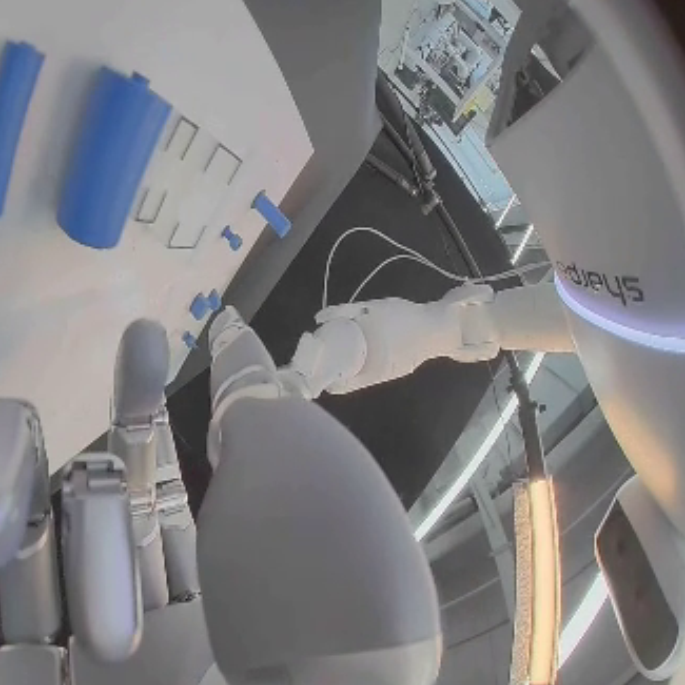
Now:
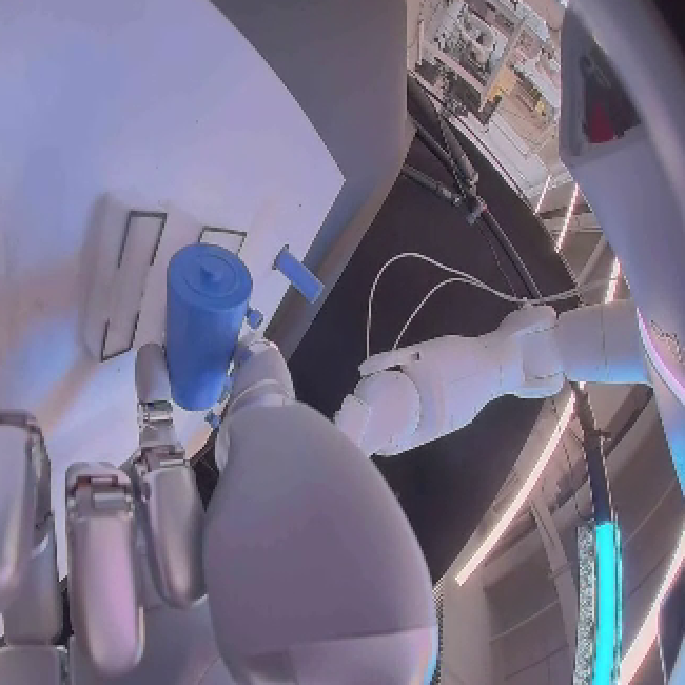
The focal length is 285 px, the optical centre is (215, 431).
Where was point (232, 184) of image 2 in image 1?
[235, 127]
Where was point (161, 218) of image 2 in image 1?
[197, 129]
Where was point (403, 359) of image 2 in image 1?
[354, 312]
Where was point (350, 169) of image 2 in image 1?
[319, 143]
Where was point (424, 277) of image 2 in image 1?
[379, 250]
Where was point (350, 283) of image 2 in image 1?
[311, 251]
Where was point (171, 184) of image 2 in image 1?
[201, 113]
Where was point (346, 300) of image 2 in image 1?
[307, 266]
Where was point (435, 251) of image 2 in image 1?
[391, 232]
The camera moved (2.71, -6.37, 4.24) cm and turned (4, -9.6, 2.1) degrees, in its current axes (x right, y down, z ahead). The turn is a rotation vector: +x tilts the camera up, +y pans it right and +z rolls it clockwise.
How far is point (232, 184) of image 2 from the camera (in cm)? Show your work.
Match in image 1: (235, 127)
Lens distortion: too large to triangulate
Depth by eye ≈ 12.8 cm
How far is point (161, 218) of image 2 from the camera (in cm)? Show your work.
Match in image 1: (197, 129)
Lens distortion: too large to triangulate
Depth by eye ≈ 9.3 cm
